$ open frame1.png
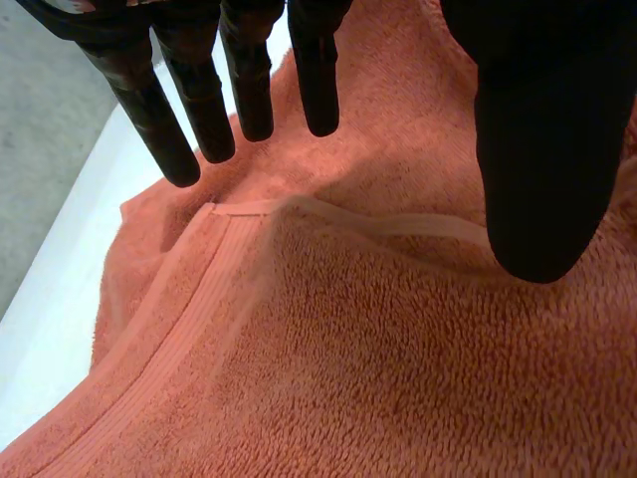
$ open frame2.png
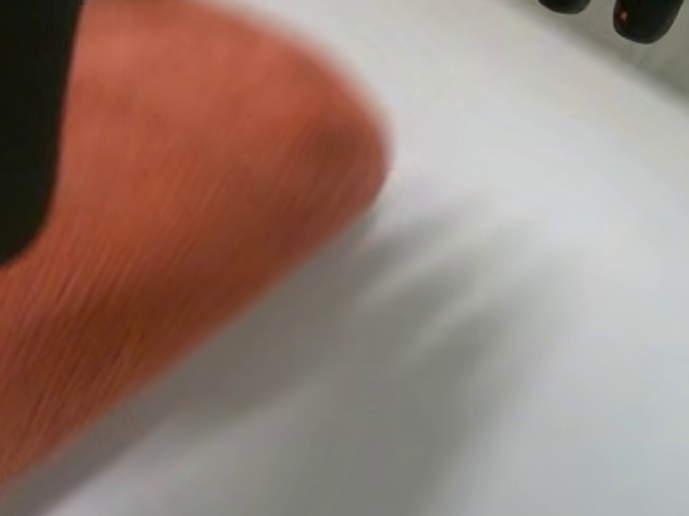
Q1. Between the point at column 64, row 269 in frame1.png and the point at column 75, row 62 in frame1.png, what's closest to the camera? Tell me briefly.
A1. Closer: the point at column 64, row 269 in frame1.png

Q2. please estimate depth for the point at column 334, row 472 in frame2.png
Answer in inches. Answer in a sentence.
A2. Its depth is about 7.8in.

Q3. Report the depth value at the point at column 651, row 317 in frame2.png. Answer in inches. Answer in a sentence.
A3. That's 11.6in.

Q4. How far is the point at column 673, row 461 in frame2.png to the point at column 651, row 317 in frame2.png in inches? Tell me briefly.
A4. Roughly 2.9in.

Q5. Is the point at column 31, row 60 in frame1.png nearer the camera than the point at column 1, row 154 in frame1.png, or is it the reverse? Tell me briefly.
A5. Closer: the point at column 1, row 154 in frame1.png

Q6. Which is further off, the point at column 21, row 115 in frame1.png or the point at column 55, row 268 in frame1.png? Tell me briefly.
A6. Farther: the point at column 21, row 115 in frame1.png

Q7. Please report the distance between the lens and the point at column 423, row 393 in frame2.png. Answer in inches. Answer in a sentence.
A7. It's 8.9in away.

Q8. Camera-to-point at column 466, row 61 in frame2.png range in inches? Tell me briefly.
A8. About 17.3in from the camera.

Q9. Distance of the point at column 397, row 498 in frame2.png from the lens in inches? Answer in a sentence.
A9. I'd estimate 7.8in.

